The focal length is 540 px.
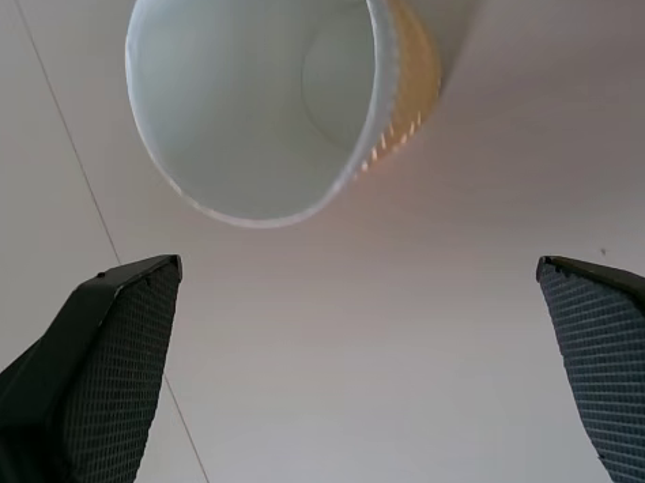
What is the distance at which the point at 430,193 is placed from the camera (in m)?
0.203

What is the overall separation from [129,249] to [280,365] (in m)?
0.104

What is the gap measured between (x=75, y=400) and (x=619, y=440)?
7.7 centimetres

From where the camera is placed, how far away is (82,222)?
0.298m

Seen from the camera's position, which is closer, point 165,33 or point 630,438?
point 630,438

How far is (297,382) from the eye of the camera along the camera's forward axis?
0.255m

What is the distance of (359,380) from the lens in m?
0.237

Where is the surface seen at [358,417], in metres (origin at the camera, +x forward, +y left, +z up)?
(0.243, -0.016, -0.079)

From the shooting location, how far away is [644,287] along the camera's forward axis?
80mm

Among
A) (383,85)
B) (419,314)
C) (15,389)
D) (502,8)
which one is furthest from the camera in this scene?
(419,314)

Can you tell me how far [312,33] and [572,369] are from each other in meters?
0.146

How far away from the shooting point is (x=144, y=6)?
134 millimetres

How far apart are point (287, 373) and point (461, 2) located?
17.5cm

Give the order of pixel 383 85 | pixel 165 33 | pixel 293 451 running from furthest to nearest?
pixel 293 451 → pixel 165 33 → pixel 383 85

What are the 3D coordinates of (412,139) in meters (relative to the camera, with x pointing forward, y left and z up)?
(0.201, -0.034, 0.038)

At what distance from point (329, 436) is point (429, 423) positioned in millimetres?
52

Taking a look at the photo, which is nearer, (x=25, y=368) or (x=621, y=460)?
(x=25, y=368)

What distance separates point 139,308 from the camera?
82mm

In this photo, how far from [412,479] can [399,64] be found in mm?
184

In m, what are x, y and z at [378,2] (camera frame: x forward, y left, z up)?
(0.113, -0.012, 0.051)

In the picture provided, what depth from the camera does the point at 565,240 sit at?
186 millimetres

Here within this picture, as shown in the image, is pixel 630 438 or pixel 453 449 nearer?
pixel 630 438

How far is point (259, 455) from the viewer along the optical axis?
28.1 cm
